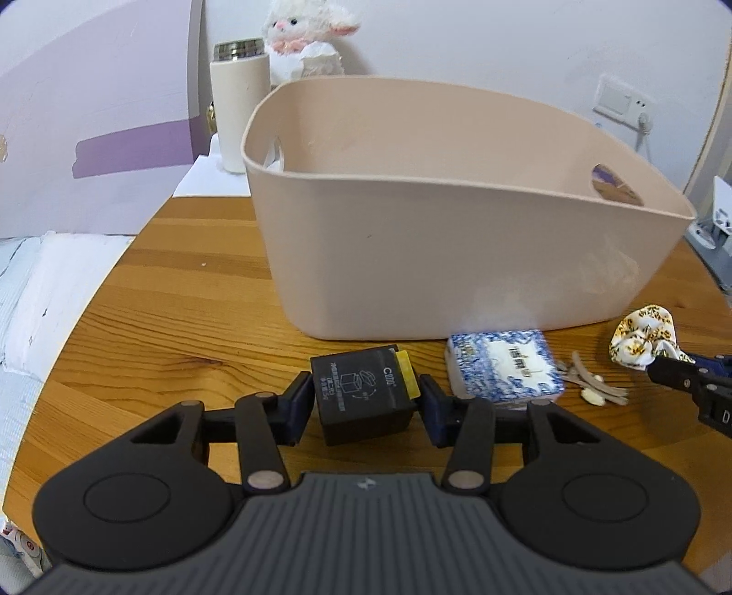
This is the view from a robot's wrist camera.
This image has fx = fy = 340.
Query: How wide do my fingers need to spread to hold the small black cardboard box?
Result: 35 millimetres
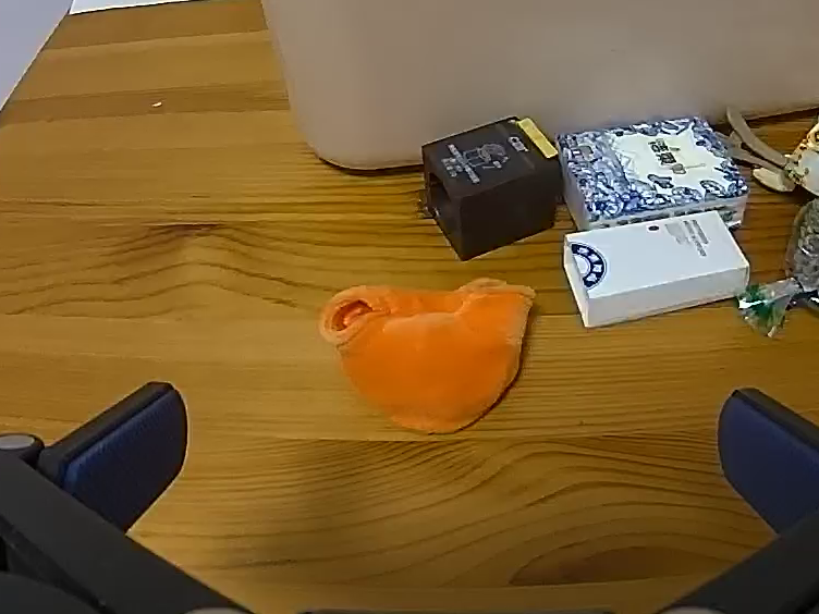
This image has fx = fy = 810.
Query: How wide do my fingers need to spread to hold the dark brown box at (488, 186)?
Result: 53 millimetres
